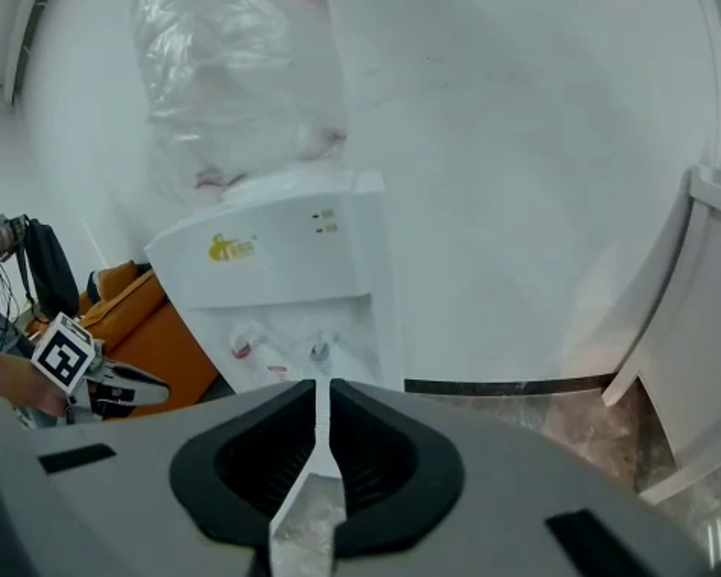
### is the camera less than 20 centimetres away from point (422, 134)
No.

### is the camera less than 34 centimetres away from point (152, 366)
No.

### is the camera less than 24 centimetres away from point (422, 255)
No.

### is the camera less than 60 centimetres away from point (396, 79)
Yes.

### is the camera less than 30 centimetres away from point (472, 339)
No.

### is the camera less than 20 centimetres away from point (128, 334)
No.

